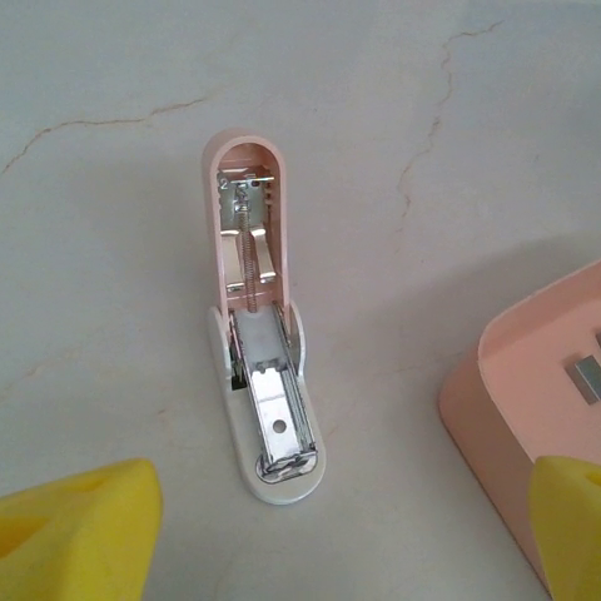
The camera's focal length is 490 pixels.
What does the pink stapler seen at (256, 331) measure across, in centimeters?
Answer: 2.8 cm
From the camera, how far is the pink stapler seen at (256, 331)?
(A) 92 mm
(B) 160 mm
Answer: (B)
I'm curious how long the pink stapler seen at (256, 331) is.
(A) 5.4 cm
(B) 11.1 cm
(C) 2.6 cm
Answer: (B)
